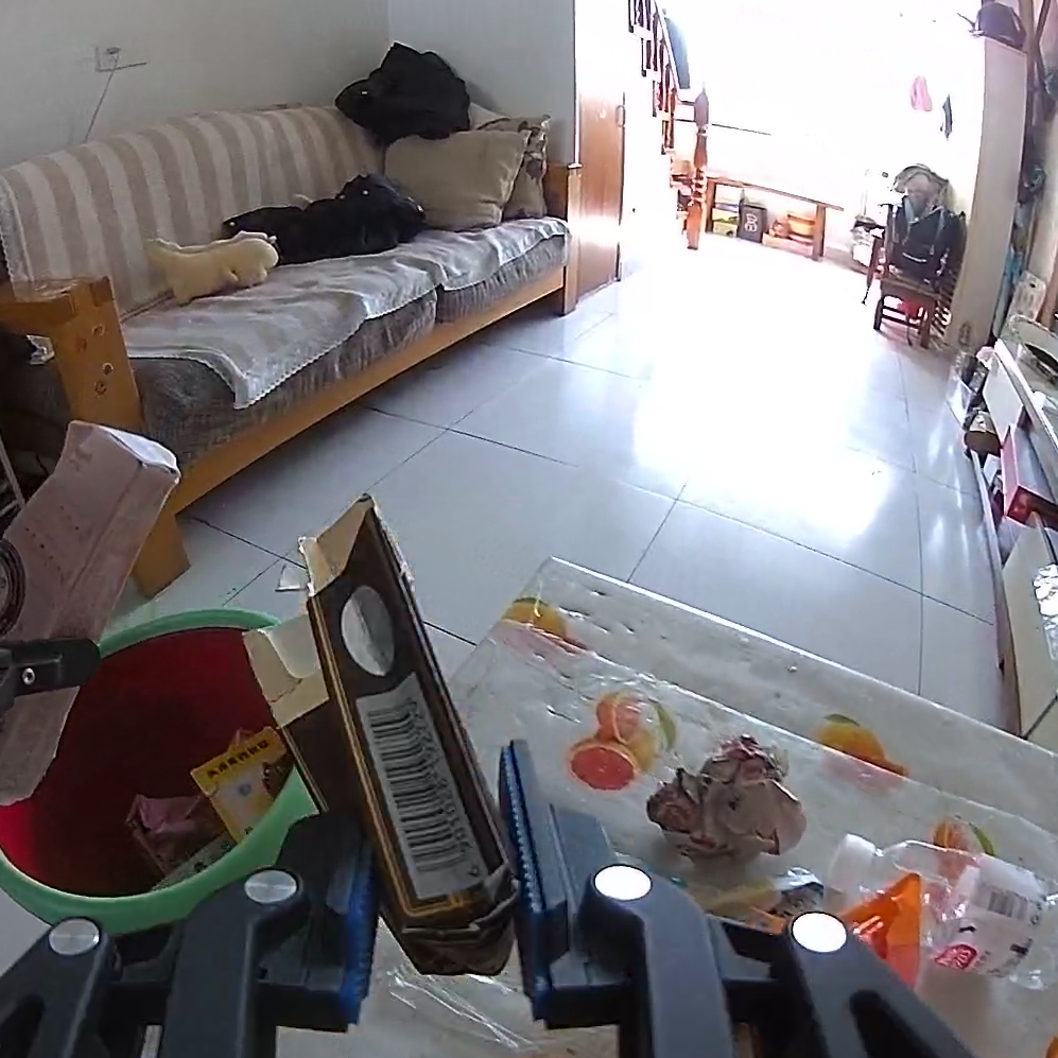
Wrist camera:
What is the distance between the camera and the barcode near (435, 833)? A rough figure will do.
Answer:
9 centimeters
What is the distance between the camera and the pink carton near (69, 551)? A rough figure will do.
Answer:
21 centimeters
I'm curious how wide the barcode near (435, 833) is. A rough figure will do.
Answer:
1 centimeter
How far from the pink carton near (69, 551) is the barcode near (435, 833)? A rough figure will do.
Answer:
18 centimeters
